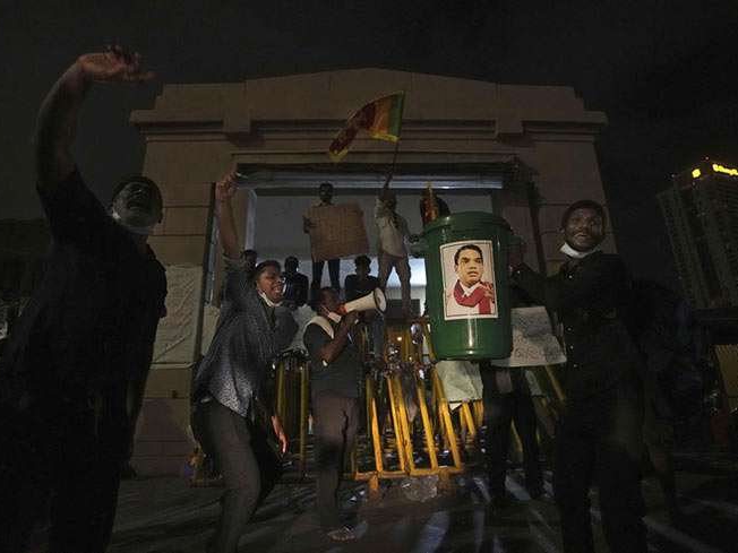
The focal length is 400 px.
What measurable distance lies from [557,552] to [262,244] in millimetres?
11128

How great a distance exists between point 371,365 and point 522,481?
2260 millimetres

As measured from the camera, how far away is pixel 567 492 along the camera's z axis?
213 cm

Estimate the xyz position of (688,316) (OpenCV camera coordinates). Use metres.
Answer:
(2.05, 0.25, 2.58)

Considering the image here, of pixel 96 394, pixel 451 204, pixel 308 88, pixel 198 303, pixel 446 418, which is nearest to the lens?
pixel 96 394

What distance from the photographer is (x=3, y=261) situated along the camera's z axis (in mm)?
17055

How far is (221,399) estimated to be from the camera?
253 centimetres

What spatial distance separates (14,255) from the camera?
57.3ft

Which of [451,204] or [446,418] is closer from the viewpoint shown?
[446,418]

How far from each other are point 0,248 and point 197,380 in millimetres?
21677

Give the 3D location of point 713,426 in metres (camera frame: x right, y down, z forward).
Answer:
(5.28, 2.31, 6.16)

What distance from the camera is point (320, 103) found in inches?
330

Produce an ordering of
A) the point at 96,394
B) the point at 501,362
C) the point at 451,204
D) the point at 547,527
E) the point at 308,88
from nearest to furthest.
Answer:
the point at 96,394 → the point at 547,527 → the point at 501,362 → the point at 308,88 → the point at 451,204

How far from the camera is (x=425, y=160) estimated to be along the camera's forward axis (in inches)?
315

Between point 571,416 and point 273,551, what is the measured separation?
245 cm

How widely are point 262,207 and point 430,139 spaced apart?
4932 mm

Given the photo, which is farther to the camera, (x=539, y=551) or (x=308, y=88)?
(x=308, y=88)

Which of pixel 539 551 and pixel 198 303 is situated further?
pixel 198 303

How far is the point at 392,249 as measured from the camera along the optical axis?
7.01 m

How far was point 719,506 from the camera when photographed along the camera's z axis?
146 inches

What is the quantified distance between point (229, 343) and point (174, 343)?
4.66m

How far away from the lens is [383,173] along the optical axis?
7778 millimetres

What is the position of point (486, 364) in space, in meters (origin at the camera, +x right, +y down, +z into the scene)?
(1.25, 0.94, 4.25)
